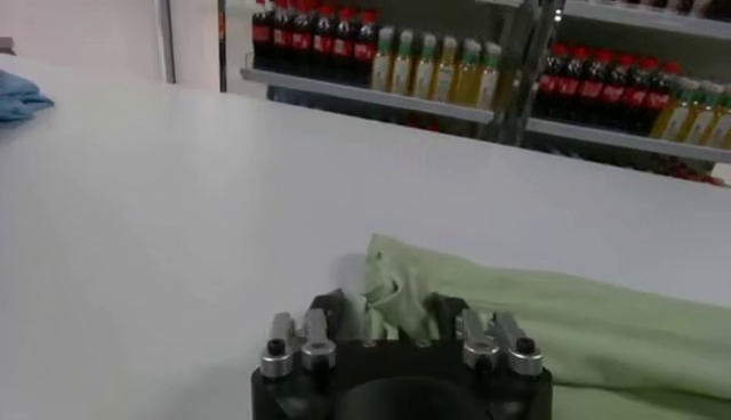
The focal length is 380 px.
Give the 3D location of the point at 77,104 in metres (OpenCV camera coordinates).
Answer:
(-0.391, -0.151, 0.505)

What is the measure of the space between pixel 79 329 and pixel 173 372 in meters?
0.059

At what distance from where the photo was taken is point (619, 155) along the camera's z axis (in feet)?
4.877

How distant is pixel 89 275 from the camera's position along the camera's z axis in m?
0.226

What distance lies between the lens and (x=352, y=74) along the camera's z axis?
4.275 feet

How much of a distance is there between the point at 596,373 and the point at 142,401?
23.4cm

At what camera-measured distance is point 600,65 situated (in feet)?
3.902

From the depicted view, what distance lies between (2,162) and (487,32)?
152.3cm

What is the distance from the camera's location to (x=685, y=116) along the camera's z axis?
1212 mm

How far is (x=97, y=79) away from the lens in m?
0.629

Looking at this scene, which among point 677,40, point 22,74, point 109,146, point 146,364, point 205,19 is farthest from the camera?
point 205,19

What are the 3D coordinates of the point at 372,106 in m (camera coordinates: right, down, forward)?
(0.029, -0.446, 1.540)

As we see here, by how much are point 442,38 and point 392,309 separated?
1.228 meters

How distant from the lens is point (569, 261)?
0.311m

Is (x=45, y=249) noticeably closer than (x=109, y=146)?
Yes

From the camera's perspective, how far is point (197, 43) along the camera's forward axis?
6.254 ft

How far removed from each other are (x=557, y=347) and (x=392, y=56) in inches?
47.48

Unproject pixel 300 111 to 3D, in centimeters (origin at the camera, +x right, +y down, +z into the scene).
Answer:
(-10.8, -17.4, 62.6)

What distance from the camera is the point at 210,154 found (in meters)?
0.414

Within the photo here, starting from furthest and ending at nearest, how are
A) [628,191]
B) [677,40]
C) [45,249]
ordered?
[677,40], [628,191], [45,249]

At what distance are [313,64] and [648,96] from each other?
110.7 cm

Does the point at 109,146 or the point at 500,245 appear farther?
the point at 109,146

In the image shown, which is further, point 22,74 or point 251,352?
point 22,74
